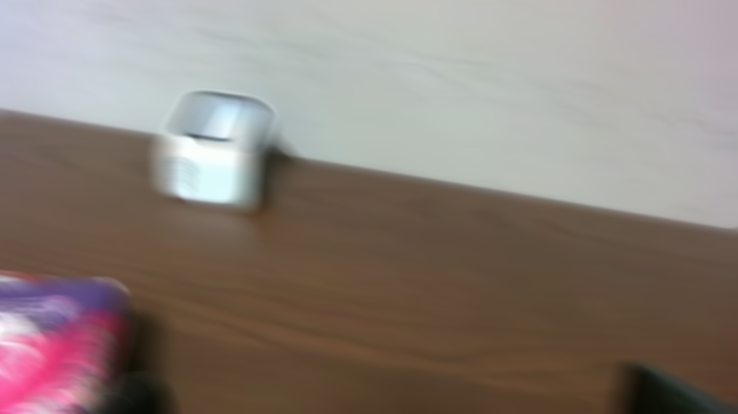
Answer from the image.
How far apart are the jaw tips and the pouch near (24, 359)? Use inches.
8.2 inches.
